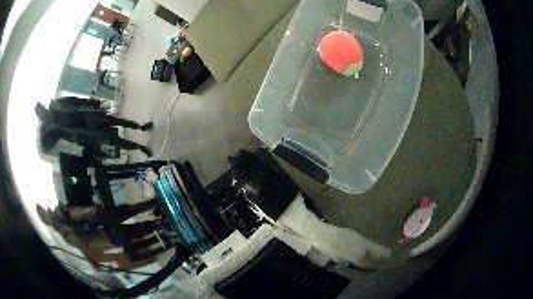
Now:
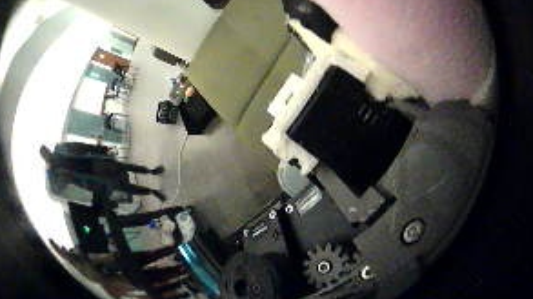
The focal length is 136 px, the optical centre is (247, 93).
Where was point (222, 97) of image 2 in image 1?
[216, 57]
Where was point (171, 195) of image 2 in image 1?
[157, 151]
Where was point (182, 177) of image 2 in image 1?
[170, 133]
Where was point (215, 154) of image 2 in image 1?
[203, 113]
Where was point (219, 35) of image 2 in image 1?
[222, 0]
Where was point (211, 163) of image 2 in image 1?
[199, 121]
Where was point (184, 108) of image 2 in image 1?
[179, 67]
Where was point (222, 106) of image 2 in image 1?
[216, 67]
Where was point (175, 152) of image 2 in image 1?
[166, 109]
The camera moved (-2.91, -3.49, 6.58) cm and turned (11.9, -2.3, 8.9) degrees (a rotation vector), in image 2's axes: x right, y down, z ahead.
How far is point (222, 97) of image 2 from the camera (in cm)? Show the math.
Same point in image 1: (216, 57)
Lens distortion: small
With the camera's turn undone = (216, 57) rotated by (-11.9, 2.3, -8.9) degrees = (220, 91)
Parallax in y = 91 - 97 = -6 px, too small to triangulate
Depth ≈ 62.9 cm
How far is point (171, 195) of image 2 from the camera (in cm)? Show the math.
Same point in image 1: (157, 151)
Lens distortion: too large to triangulate
Depth ≈ 135.2 cm
